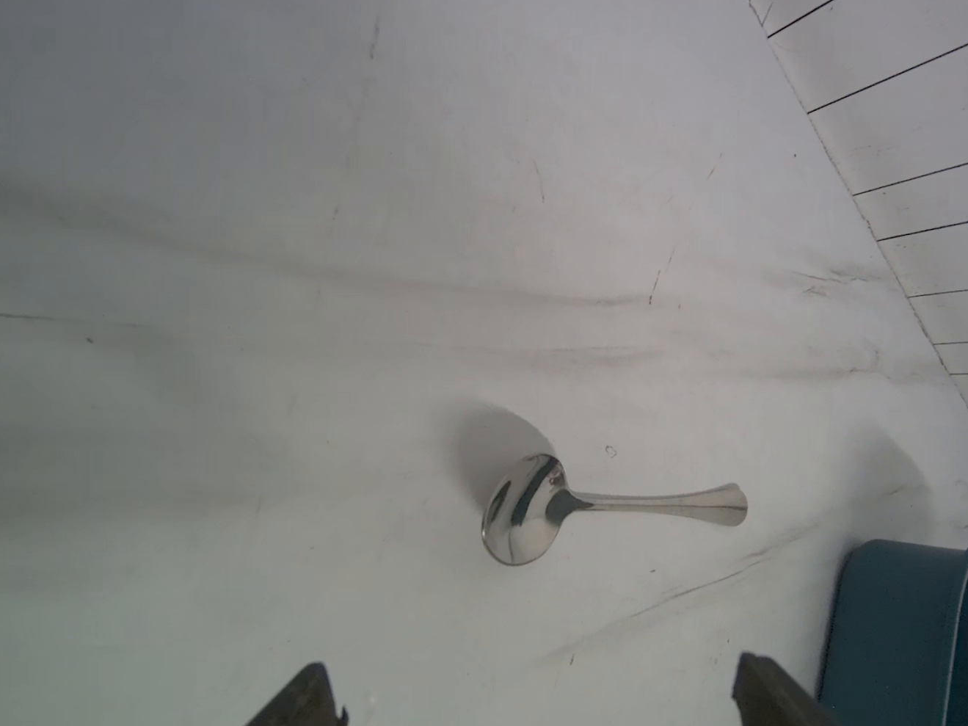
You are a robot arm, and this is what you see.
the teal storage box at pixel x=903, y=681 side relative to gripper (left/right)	Right.
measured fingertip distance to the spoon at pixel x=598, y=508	4.5 in.
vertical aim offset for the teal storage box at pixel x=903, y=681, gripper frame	6.7 in down.
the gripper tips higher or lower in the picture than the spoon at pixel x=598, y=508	Lower.
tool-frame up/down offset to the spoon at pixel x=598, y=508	1.7 in down.
